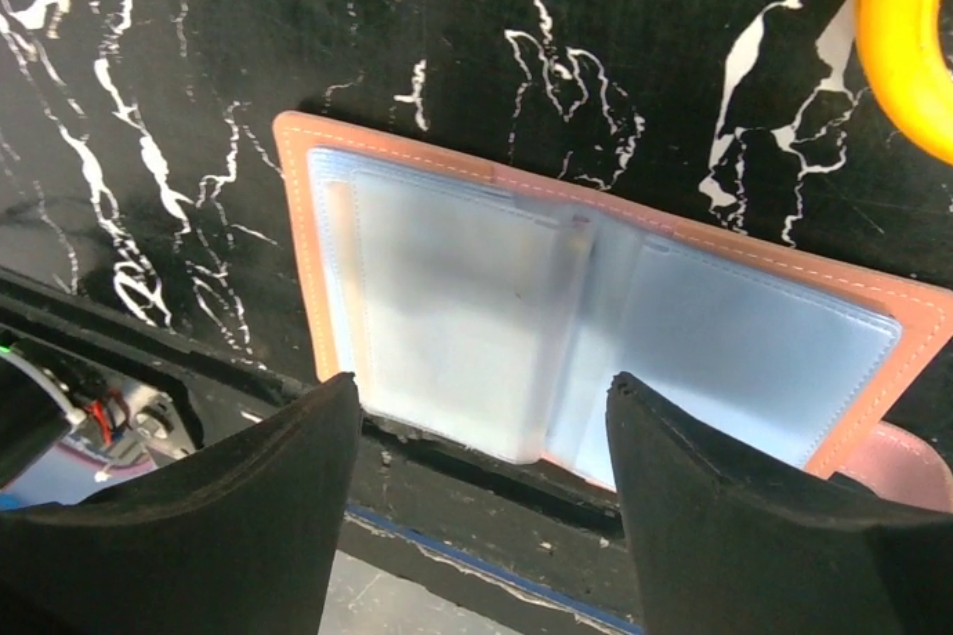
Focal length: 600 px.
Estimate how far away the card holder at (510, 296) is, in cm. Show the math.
Actual span ≈ 13.9 cm
Edge pixels: (325, 278), (846, 407)
Apparent span = √((846 - 325)² + (407 - 278)²) = 537 px
Depth = focal length · actual span / apparent span = 600 · 13.9 / 537 = 15.5 cm
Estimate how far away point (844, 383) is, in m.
0.130
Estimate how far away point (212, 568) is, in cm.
7.1
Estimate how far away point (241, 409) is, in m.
0.288
